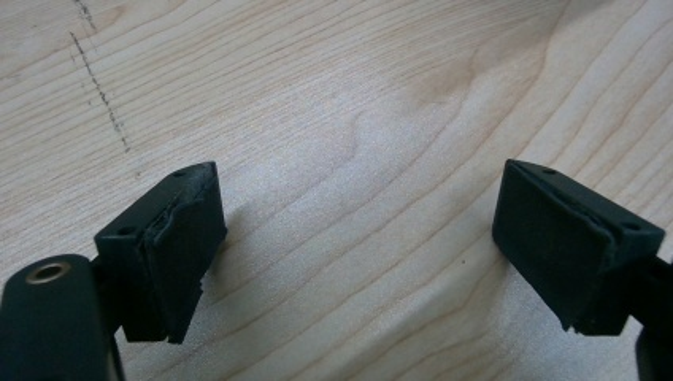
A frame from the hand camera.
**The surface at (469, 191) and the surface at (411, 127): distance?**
Roughly 0.029 m.

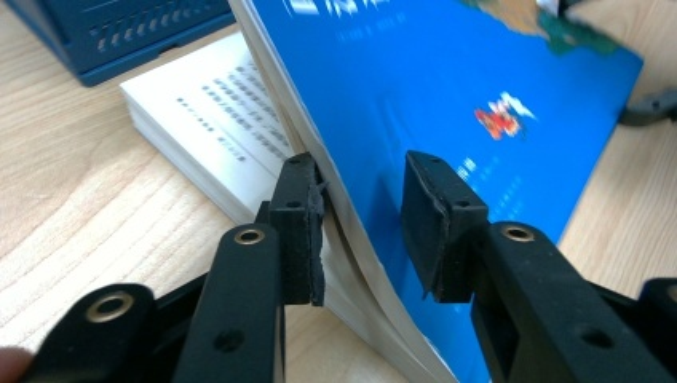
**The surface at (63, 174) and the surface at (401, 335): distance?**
Roughly 0.148 m.

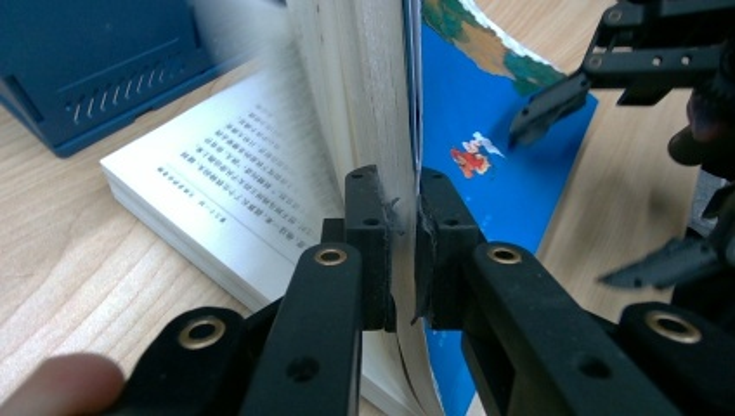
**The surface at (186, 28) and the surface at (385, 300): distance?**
Roughly 0.182 m.

